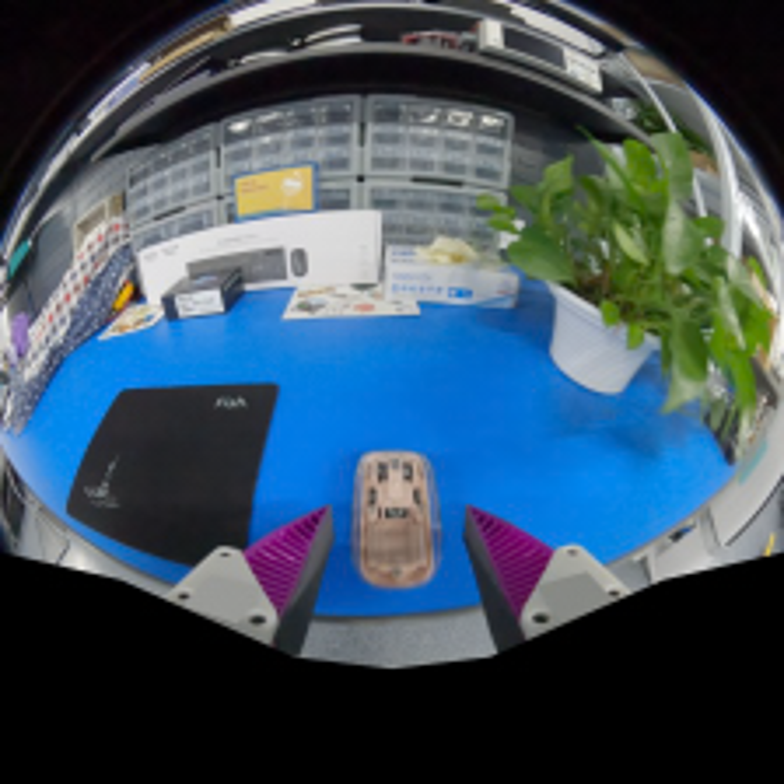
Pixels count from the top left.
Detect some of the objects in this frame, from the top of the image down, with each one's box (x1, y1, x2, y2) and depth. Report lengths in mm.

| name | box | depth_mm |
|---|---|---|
| yellow box | [234, 164, 318, 220] | 413 |
| clear plastic drawer cabinet | [364, 178, 497, 248] | 523 |
| clear plastic drawer cabinet | [220, 182, 360, 224] | 480 |
| clear plastic drawer cabinet | [130, 200, 217, 252] | 468 |
| white keyboard box | [136, 210, 382, 304] | 490 |
| white tissue box | [385, 245, 518, 308] | 462 |
| small black box | [161, 270, 242, 322] | 428 |
| printed paper card | [284, 284, 420, 318] | 489 |
| black mouse pad | [66, 385, 276, 564] | 217 |

